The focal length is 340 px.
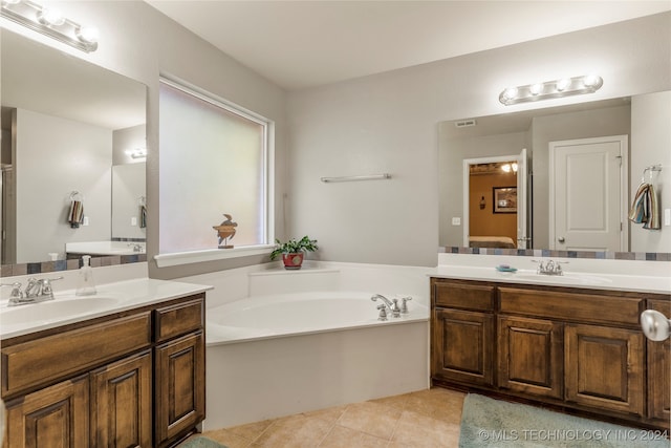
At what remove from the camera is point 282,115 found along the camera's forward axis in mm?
3531

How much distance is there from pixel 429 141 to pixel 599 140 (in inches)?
47.1

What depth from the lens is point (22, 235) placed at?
1.59 m

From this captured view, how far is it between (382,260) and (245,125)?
181cm

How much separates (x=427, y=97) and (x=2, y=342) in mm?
3040

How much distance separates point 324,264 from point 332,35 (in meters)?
2.01

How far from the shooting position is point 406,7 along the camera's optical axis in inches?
85.9

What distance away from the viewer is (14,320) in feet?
4.61

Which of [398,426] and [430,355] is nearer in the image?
[398,426]

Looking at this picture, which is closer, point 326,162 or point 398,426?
point 398,426

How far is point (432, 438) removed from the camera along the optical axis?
6.22 ft

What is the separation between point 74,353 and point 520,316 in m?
2.39

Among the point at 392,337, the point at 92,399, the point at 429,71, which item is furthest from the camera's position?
the point at 429,71

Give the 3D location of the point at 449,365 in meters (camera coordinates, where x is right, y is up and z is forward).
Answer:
(0.81, -1.01, 2.39)

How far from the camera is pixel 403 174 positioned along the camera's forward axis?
3041mm

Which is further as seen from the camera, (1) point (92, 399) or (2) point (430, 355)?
(2) point (430, 355)

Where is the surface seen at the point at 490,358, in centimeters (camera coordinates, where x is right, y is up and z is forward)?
(104, -91, 227)

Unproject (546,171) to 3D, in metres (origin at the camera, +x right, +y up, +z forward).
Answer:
(1.61, 0.40, 2.56)

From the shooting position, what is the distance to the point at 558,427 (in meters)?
1.97

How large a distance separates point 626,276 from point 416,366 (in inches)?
60.7

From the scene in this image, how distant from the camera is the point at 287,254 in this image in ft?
10.7

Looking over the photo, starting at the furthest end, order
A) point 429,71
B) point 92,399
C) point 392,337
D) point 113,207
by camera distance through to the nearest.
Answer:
1. point 429,71
2. point 392,337
3. point 113,207
4. point 92,399

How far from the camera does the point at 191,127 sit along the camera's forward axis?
2637 mm
